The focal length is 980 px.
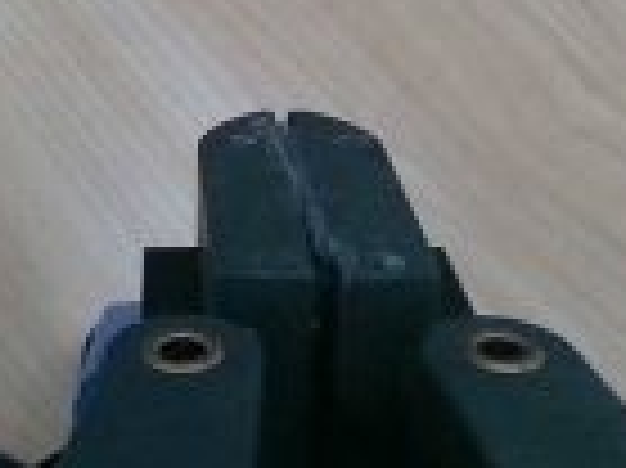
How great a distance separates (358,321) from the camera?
0.080 metres

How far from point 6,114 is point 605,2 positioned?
0.190m

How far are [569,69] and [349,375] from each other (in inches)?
9.31

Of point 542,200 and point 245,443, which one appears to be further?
point 542,200

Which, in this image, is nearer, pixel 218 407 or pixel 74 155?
pixel 218 407

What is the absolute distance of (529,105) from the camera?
0.289 metres

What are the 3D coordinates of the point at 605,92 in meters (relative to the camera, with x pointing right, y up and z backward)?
(0.084, 0.042, -0.293)

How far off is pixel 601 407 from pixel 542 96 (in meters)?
0.232

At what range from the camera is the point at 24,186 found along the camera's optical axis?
0.264m

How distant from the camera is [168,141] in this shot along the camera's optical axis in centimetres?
27.5

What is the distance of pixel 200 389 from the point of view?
6.8cm

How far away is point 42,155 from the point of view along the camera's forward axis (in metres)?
0.270

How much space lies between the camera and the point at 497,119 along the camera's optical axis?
11.23 inches

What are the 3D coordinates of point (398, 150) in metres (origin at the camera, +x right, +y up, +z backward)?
(0.023, 0.024, -0.276)

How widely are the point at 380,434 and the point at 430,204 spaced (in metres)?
0.187

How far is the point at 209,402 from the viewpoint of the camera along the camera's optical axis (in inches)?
2.62

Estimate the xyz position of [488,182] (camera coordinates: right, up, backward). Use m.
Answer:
(0.047, 0.014, -0.271)

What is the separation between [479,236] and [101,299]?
99 mm

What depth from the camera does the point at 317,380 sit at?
0.083 m

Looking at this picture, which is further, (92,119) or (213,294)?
(92,119)
